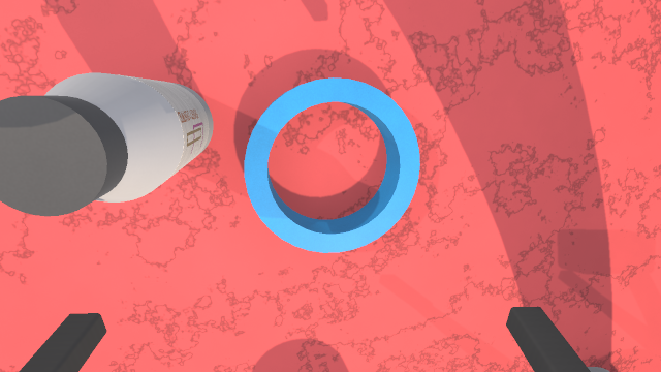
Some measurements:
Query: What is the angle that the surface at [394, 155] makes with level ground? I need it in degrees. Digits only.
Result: 90
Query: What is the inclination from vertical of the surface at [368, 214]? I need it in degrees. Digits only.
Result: 0
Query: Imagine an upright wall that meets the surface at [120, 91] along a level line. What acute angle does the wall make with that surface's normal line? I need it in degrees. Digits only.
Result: 68
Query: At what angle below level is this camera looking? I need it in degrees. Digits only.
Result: 73
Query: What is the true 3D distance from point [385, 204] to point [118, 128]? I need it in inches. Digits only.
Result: 6
